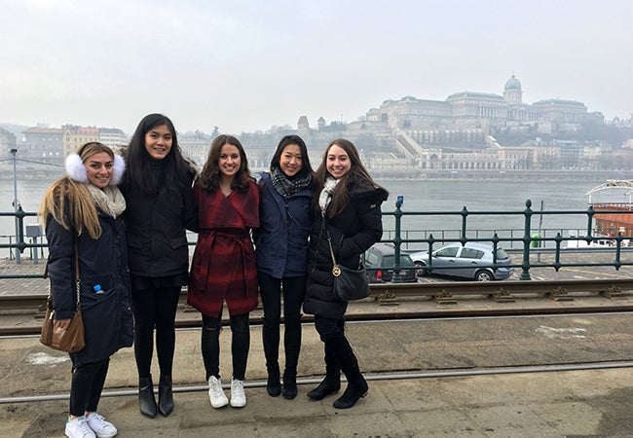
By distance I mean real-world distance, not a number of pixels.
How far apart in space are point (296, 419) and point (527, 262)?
457cm

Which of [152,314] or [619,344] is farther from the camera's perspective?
[619,344]

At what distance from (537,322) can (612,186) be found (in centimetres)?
3026

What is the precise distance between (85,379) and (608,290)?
219 inches

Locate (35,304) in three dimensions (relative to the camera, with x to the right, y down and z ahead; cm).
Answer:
(-273, 83, 512)

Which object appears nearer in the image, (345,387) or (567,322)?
(345,387)

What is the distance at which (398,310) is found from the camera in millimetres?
5277

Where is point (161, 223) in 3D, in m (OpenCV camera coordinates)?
(-0.84, 0.02, 2.86)

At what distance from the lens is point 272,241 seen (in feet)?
10.1

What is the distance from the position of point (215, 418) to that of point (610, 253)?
24375 millimetres

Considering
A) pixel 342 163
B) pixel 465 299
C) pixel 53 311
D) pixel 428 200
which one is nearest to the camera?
pixel 53 311

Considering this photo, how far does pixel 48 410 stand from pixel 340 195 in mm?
2117

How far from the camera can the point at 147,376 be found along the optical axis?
10.00 ft

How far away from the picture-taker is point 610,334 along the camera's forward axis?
464cm

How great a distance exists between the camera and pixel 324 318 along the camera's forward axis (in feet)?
9.95

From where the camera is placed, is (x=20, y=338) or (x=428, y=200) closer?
(x=20, y=338)

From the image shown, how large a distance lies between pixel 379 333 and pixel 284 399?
1.52 m

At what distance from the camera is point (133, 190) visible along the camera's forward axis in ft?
9.28

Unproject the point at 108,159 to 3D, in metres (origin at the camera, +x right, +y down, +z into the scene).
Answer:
(-1.06, -0.30, 2.68)

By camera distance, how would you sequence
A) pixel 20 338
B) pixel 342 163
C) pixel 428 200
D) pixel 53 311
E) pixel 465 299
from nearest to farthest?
1. pixel 53 311
2. pixel 342 163
3. pixel 20 338
4. pixel 465 299
5. pixel 428 200

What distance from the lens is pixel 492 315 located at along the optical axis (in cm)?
516

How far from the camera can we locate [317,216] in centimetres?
309

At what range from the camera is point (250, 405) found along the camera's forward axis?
10.3 ft
